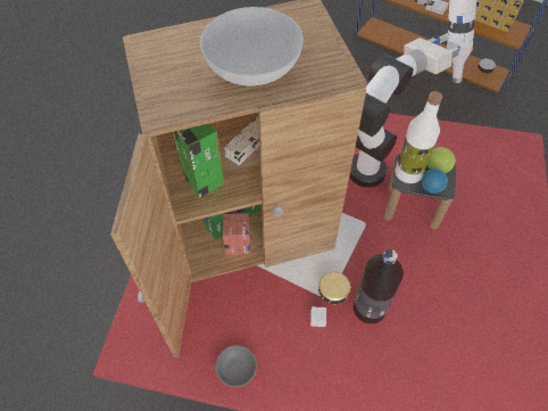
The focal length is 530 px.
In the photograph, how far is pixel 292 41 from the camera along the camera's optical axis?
102.6cm

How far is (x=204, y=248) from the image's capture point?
60.46 inches

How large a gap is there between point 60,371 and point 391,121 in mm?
1571

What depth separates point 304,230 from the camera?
4.588 ft

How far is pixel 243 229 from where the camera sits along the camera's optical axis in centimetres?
144.0

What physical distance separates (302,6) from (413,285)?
0.807 meters

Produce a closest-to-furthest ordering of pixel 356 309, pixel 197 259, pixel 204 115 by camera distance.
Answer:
1. pixel 204 115
2. pixel 356 309
3. pixel 197 259

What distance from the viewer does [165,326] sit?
1200mm

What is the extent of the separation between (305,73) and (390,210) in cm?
65.6

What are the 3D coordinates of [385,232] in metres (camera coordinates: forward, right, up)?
(1.581, 0.330, -0.080)

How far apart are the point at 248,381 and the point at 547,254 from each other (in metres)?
0.918

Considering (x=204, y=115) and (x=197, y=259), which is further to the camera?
(x=197, y=259)

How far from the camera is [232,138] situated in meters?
1.351

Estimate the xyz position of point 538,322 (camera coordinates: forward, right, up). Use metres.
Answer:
(1.435, 0.694, -0.307)

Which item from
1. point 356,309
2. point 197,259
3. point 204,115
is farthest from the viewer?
point 197,259

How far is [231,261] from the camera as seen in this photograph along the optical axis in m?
1.514

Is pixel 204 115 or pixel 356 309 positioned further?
pixel 356 309

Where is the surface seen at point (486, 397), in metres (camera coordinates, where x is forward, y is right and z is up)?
(1.332, 0.517, -0.469)

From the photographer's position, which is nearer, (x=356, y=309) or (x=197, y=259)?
(x=356, y=309)

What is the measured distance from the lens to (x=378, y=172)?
5.437 ft

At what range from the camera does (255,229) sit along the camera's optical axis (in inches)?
61.86

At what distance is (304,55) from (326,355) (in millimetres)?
766

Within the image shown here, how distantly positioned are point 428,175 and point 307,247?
37.7cm
